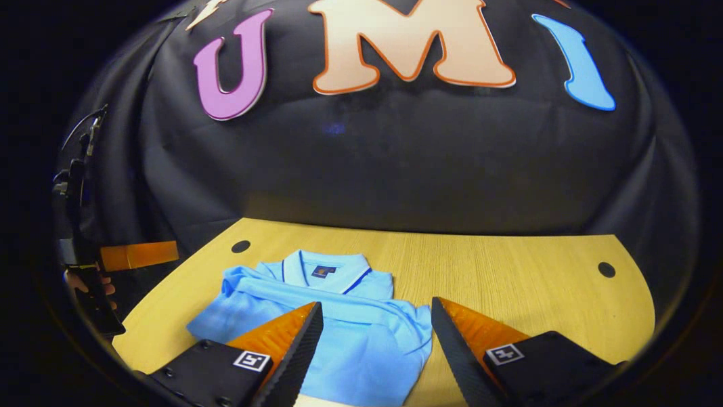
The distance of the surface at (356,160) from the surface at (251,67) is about 33.8 centimetres.
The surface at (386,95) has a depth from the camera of 33.3 centimetres.
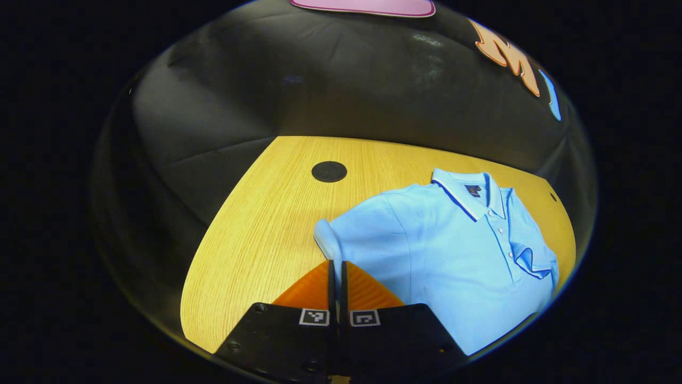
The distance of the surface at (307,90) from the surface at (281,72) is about 7.3 centimetres.
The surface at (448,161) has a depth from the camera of 28.5 centimetres.
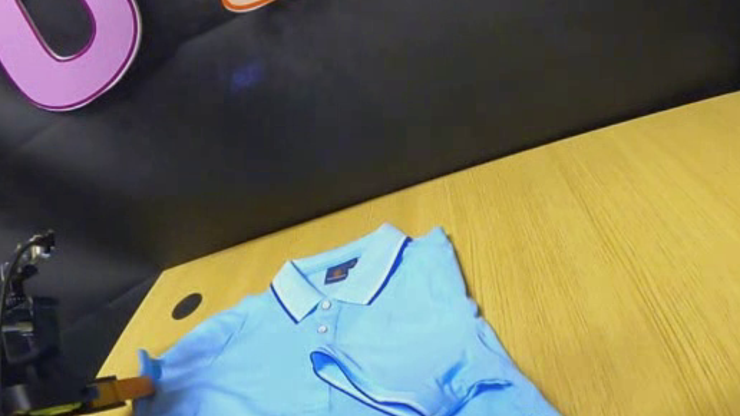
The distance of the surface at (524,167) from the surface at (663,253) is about 24.4 centimetres.
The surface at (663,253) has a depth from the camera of 30.9 centimetres.
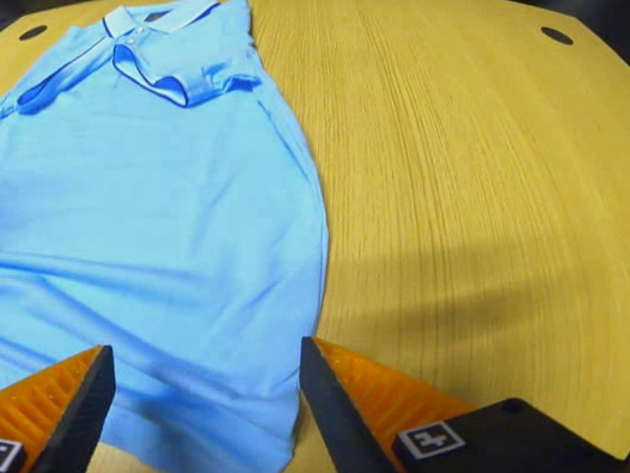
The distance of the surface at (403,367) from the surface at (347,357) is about 5.0 centimetres.
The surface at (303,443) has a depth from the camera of 15.2 centimetres.
